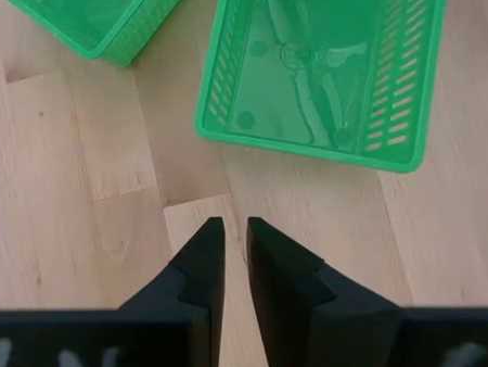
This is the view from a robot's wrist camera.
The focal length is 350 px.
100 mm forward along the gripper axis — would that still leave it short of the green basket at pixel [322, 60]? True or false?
True
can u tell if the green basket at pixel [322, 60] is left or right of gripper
Right
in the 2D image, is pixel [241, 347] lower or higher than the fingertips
Lower
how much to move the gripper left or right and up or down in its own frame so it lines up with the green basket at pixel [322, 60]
Right: 66 mm, then up: 46 mm
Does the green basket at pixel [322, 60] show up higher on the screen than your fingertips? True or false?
True
